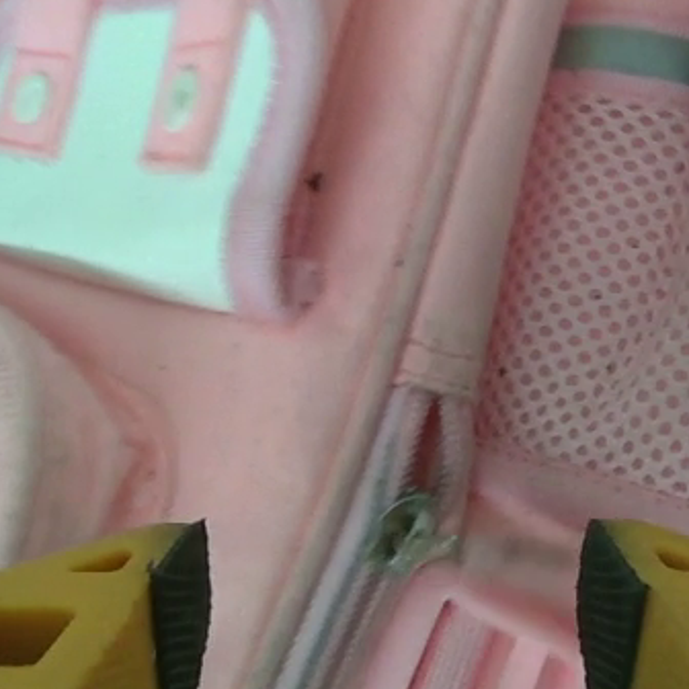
gripper approach offset of the zipper slider located at (409, 540) ... 3 cm
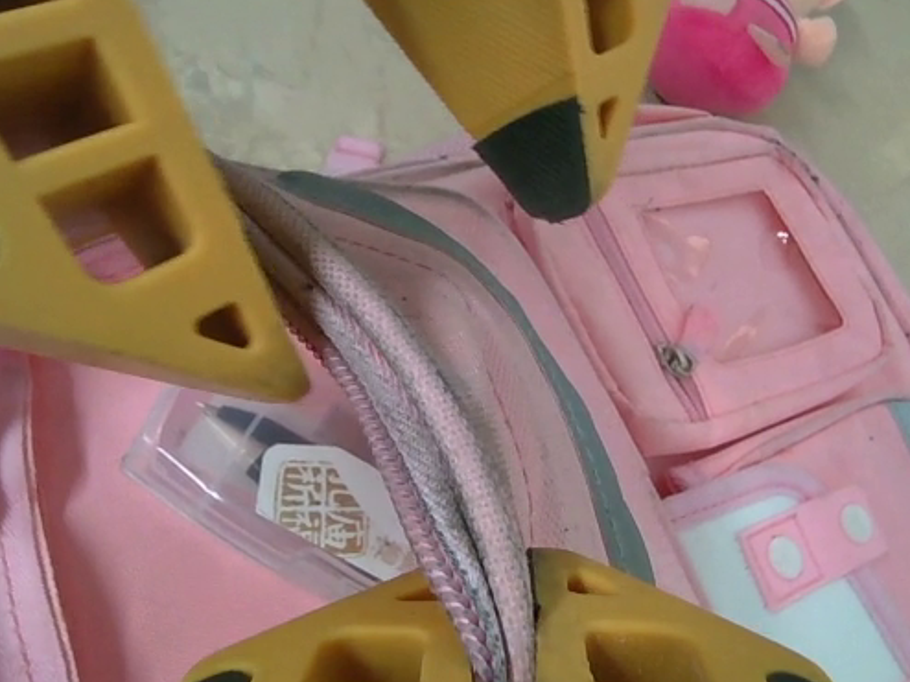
gripper approach offset of the zipper located at (678, 365) ... 15 cm
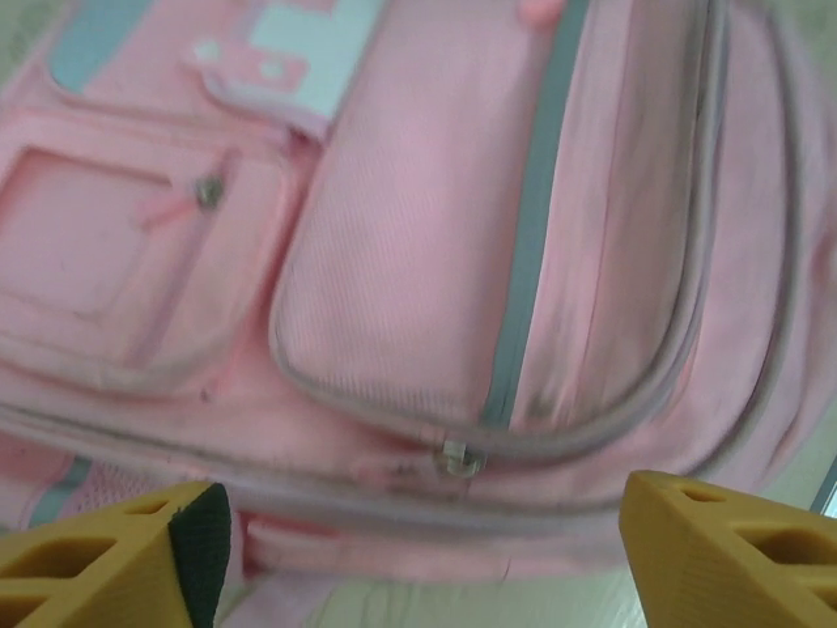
gripper approach offset of the pocket located at (140, 236) ... 13 cm
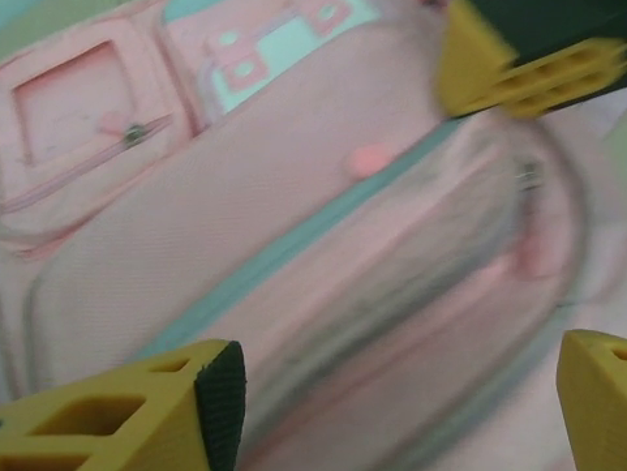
gripper approach offset of the bag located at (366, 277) ... 8 cm
